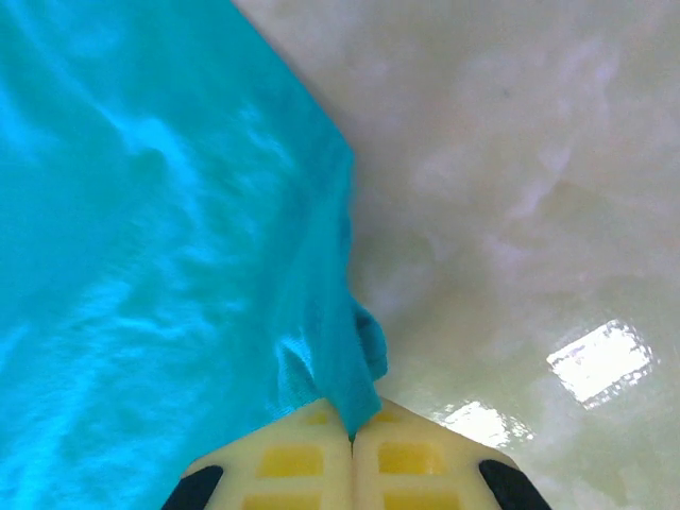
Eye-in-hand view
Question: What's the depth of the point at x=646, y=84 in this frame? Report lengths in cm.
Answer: 10.5

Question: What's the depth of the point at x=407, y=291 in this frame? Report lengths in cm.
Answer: 12.4

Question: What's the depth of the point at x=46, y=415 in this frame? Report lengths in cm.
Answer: 15.7

